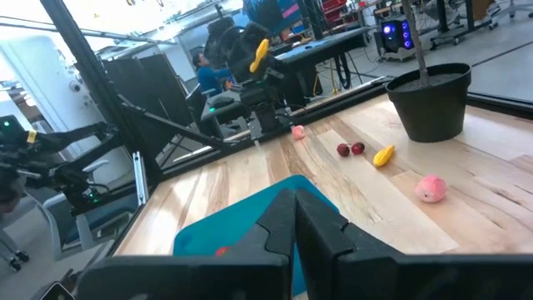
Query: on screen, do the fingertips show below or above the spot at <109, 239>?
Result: Above.
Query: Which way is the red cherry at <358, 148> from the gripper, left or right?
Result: Right.
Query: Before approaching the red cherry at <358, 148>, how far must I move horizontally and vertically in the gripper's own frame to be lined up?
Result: 15.4 centimeters to the right and 11.3 centimeters down.
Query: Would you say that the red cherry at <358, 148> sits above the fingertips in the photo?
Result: Yes.
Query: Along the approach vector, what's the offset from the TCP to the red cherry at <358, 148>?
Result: 36.6 centimeters.
